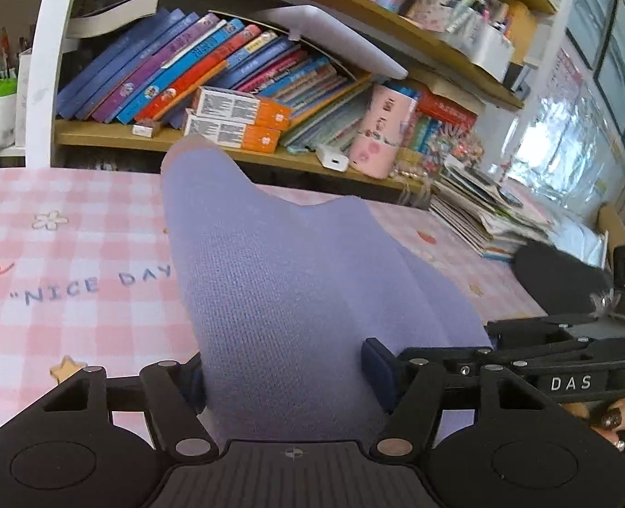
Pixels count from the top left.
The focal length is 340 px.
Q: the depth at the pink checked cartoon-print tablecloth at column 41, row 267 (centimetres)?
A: The camera's distance to the pink checked cartoon-print tablecloth at column 41, row 267 comes out to 22.4 centimeters.
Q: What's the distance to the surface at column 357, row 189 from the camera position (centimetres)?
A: The depth of the surface at column 357, row 189 is 65.6 centimeters.
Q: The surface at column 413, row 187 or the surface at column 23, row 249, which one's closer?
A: Between the surface at column 413, row 187 and the surface at column 23, row 249, the nearer to the camera turns out to be the surface at column 23, row 249.
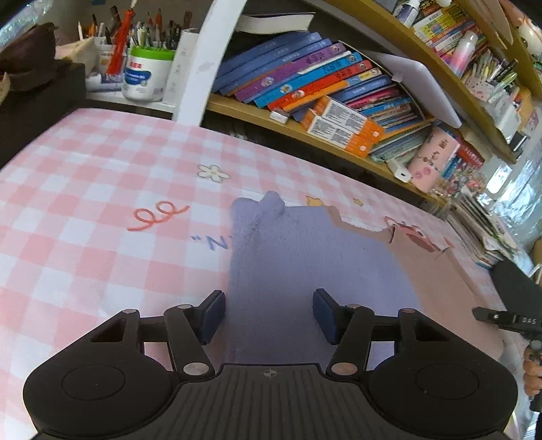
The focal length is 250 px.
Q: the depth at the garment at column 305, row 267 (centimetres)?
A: The camera's distance to the garment at column 305, row 267 comes out to 20.4 centimeters.
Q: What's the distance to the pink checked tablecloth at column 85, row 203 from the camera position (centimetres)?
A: The depth of the pink checked tablecloth at column 85, row 203 is 17.7 centimeters.
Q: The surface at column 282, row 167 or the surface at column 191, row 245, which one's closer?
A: Between the surface at column 282, row 167 and the surface at column 191, row 245, the nearer to the camera turns out to be the surface at column 191, row 245.
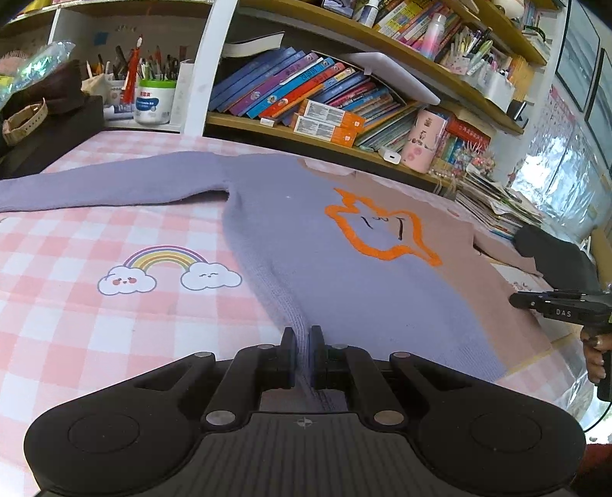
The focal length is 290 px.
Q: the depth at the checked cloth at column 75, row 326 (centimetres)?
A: The camera's distance to the checked cloth at column 75, row 326 comes out to 12.1 centimeters.
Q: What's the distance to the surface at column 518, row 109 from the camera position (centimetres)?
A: The depth of the surface at column 518, row 109 is 64.6 centimeters.
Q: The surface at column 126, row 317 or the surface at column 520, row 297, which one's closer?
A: Between the surface at column 126, row 317 and the surface at column 520, row 297, the nearer to the camera turns out to be the surface at column 126, row 317.
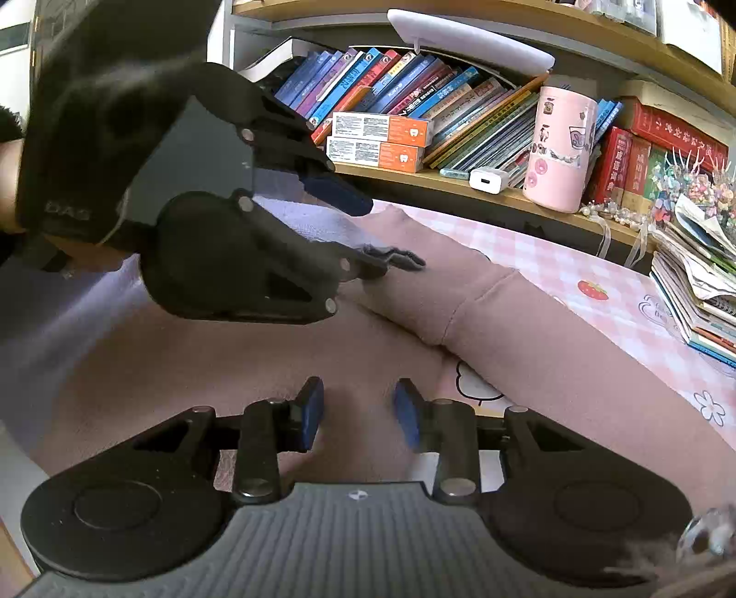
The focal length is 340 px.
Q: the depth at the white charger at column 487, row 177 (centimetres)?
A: The camera's distance to the white charger at column 487, row 177 comes out to 41.2 centimeters.
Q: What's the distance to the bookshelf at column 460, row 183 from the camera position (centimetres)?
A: The depth of the bookshelf at column 460, row 183 is 44.7 centimeters.
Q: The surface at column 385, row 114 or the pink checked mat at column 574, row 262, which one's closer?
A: Between the surface at column 385, row 114 and the pink checked mat at column 574, row 262, the nearer to the camera turns out to be the pink checked mat at column 574, row 262.
